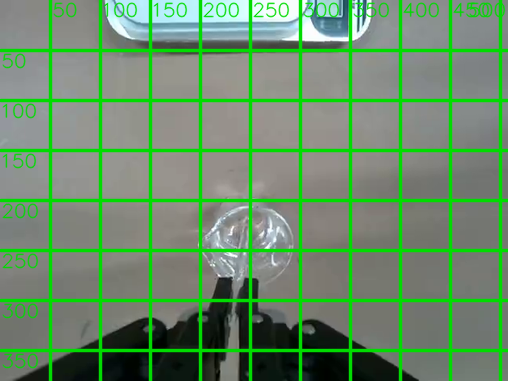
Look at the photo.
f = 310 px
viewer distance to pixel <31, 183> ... 10.0 in
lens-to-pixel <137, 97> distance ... 10.0 in
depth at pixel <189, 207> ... 10.7 in
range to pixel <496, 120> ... 11.6 in
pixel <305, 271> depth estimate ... 11.6 in
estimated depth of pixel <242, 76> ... 10.3 in
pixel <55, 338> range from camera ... 10.8 in
